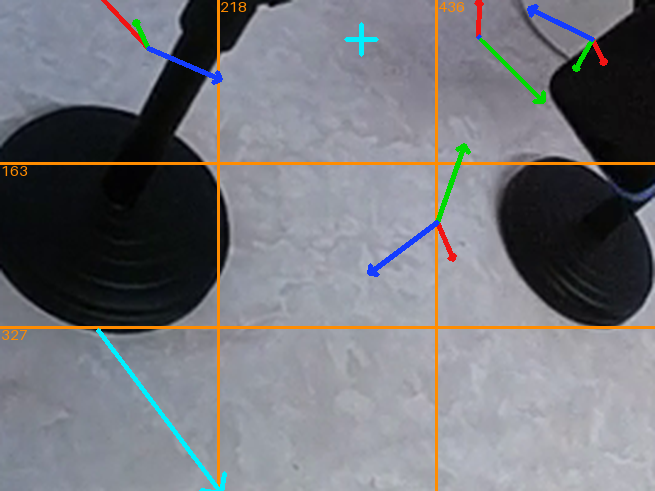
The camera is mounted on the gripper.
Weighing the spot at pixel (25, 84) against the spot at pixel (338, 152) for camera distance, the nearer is the spot at pixel (25, 84).
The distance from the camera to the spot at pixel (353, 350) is 40.6 centimetres.
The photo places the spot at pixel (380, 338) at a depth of 41.7 centimetres.
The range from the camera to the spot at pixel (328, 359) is 39.6 centimetres.
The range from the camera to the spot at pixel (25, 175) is 35.4 centimetres.
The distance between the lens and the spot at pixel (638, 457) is 45.8 centimetres.
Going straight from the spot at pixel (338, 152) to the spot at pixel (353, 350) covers 12.2 centimetres.
